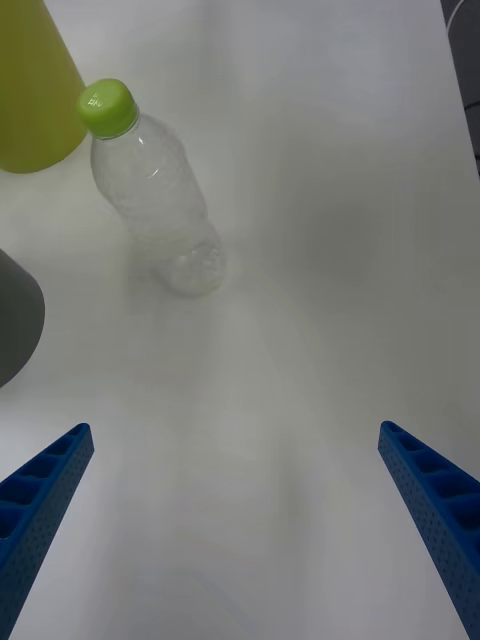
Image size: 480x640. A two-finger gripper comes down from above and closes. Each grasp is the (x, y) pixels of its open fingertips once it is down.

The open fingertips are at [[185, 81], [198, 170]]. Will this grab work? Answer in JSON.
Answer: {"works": false, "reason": "misses"}

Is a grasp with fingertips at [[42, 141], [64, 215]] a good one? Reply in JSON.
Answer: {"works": false, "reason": "misses"}

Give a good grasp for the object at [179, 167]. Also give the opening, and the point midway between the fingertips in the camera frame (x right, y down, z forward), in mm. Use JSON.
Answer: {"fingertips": [[57, 156], [187, 105]], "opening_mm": 87, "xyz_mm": [-72, -118, 242]}

